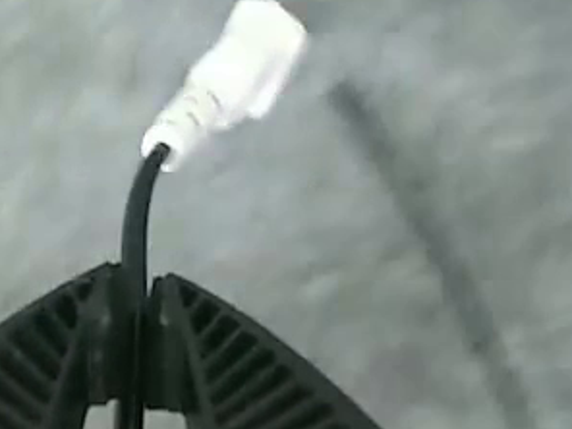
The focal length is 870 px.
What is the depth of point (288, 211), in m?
0.22
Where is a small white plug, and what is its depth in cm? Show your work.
Pixel: (242, 74)
Edges: (193, 66), (262, 115)
Apparent span = sqrt((262 - 193)^2 + (115 - 66)^2) = 85 px
Real span ≈ 2.1 cm
Distance from the camera = focal length * real span / apparent span = 870 * 2.1 / 85 = 21.5 cm
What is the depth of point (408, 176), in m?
0.22
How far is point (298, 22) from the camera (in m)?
0.20
